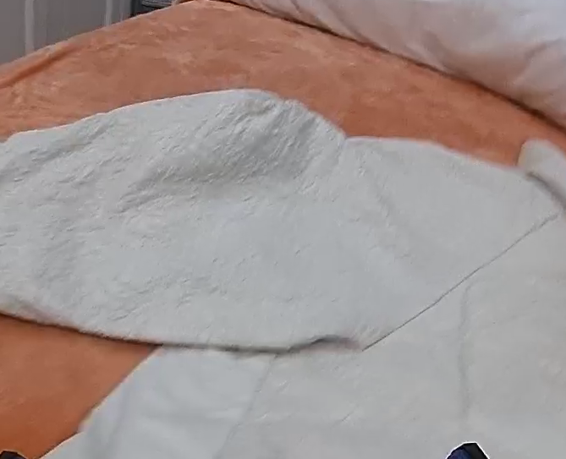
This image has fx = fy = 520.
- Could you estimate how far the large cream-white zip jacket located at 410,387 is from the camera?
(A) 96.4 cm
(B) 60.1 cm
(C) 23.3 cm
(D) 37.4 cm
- C
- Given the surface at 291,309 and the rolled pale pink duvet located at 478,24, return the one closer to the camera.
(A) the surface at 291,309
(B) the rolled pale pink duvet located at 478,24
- A
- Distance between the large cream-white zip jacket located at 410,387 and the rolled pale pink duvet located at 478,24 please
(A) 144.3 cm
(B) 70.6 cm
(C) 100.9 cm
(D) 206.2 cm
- B
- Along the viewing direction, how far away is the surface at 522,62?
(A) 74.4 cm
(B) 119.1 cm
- A
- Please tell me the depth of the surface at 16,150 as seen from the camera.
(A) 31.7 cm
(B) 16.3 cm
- A
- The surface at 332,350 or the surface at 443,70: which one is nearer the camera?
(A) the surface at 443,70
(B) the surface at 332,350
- B
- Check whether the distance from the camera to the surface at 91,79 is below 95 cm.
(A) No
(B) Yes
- B
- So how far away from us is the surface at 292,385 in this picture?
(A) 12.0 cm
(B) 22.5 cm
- B
